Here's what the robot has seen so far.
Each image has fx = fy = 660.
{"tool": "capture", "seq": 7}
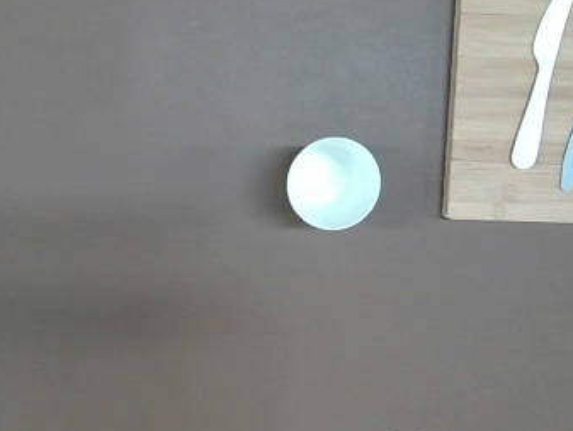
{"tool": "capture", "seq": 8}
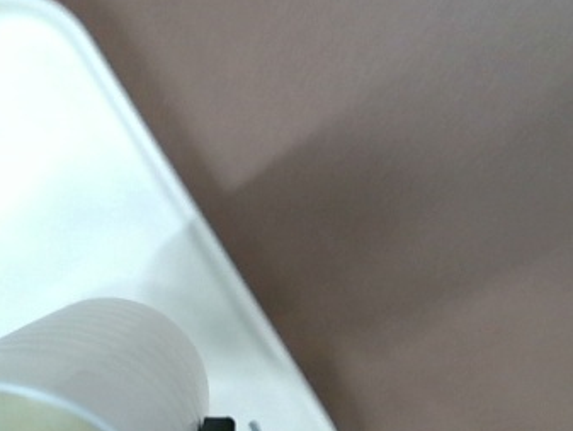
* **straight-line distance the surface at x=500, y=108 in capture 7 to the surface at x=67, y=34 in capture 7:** 16in
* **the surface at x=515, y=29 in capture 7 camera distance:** 24in
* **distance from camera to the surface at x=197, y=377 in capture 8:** 8in
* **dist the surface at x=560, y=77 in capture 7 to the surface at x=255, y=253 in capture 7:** 13in
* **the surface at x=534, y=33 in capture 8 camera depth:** 8in
